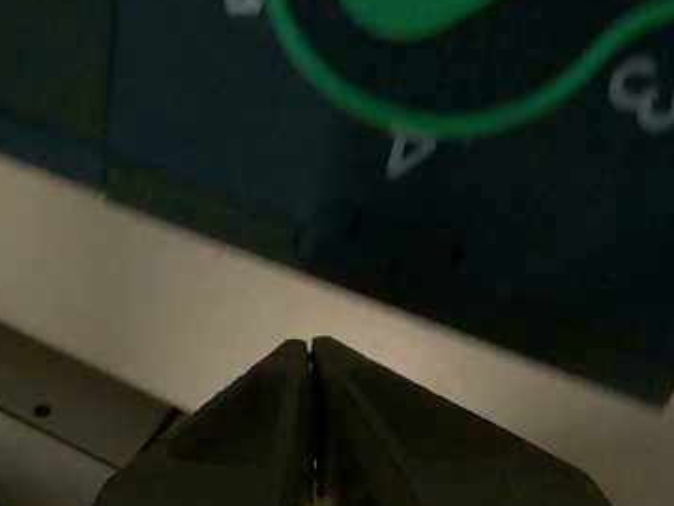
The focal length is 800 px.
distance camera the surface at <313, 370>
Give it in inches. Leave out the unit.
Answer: 5.0
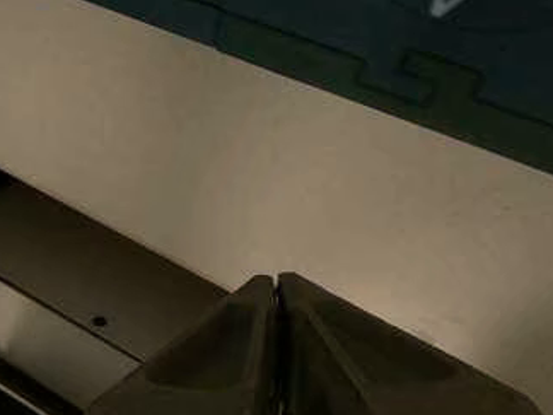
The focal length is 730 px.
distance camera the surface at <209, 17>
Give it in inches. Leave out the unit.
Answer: 6.9
